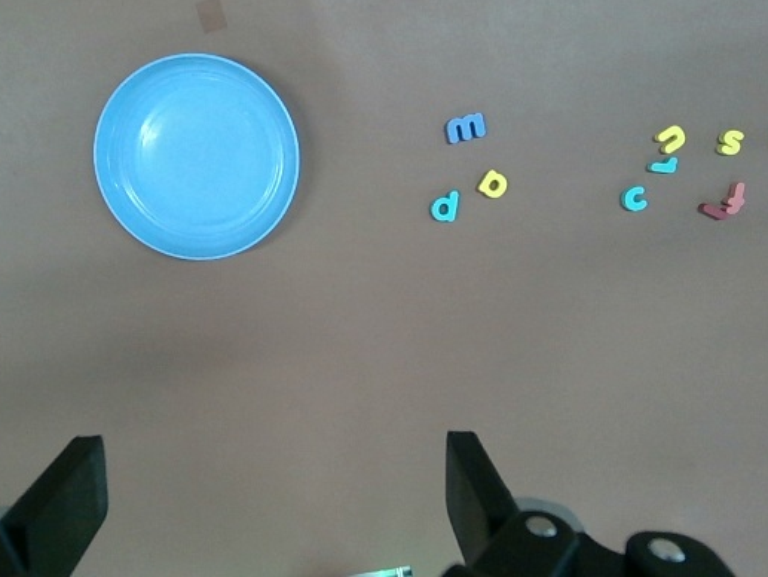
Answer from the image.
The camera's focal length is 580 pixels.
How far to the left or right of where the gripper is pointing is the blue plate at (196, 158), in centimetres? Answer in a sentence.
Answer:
The horizontal offset in the image from the tool tip to the blue plate at (196, 158) is 10.7 centimetres left.
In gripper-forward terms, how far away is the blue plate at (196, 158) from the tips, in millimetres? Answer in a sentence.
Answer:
Ignoring sideways offset, the blue plate at (196, 158) is ahead of the fingertips along the gripper's pointing direction by 414 millimetres.
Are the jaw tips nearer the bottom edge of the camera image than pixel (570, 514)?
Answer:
No.
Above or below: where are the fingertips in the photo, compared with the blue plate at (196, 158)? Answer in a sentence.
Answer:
In the photo, the fingertips are below the blue plate at (196, 158).
